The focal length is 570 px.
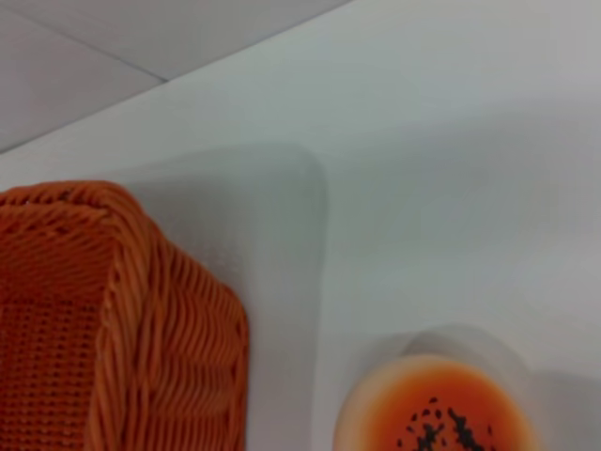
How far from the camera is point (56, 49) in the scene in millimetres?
308

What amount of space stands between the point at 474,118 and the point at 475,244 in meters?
0.050

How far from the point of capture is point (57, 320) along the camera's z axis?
1.161 feet

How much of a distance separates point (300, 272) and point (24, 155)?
290mm

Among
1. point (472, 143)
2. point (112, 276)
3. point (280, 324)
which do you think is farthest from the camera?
point (280, 324)

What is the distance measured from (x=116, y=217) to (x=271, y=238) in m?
0.095

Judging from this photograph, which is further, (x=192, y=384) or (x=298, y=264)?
(x=298, y=264)

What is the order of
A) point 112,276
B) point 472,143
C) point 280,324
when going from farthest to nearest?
point 280,324 → point 472,143 → point 112,276

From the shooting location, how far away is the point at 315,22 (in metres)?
0.285

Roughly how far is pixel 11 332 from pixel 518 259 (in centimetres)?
32.9

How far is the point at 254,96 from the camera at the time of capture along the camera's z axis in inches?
11.90

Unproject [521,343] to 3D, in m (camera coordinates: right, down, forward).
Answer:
(0.074, 0.040, 0.199)

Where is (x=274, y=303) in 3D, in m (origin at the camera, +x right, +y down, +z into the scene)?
(-0.015, 0.036, 0.268)

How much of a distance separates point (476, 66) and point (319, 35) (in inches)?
3.42

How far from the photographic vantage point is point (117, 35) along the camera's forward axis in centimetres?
29.6

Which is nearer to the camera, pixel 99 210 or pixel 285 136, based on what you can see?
pixel 99 210

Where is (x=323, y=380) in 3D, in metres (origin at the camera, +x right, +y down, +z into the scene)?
(0.007, 0.066, 0.244)

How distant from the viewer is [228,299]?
0.840ft

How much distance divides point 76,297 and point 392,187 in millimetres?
206

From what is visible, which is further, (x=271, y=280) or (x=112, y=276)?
(x=271, y=280)

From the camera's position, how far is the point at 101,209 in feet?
0.684

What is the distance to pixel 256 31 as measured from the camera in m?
0.296

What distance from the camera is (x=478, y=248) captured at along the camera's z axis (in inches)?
8.44
